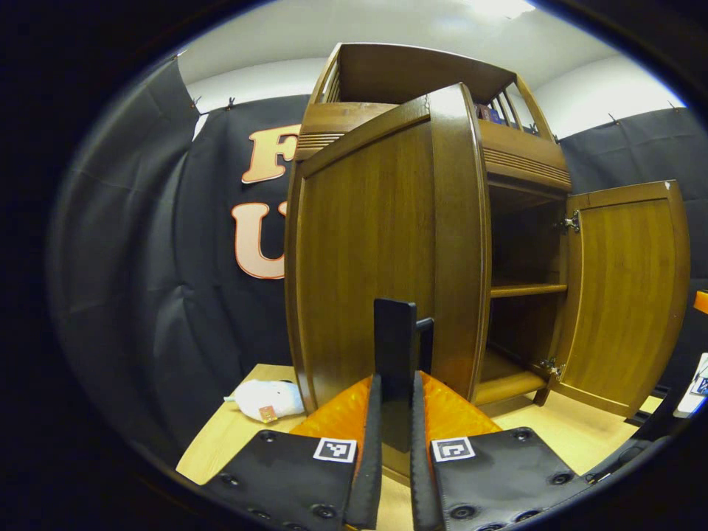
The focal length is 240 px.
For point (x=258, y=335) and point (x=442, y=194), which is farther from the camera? point (x=258, y=335)
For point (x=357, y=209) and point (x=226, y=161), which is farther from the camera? point (x=226, y=161)
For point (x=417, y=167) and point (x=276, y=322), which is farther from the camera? point (x=276, y=322)
